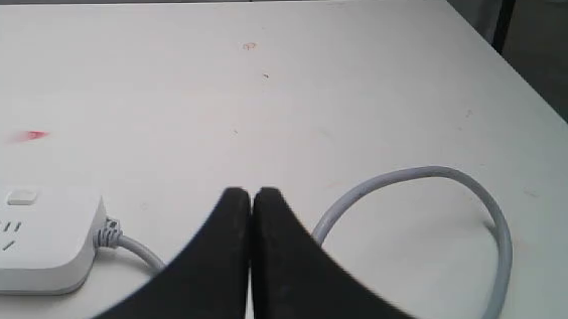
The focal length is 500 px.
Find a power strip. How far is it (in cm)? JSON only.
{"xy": [7, 238], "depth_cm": 30.1}
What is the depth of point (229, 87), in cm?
50.4
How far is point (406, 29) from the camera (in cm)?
61.4
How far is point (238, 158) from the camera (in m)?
0.41
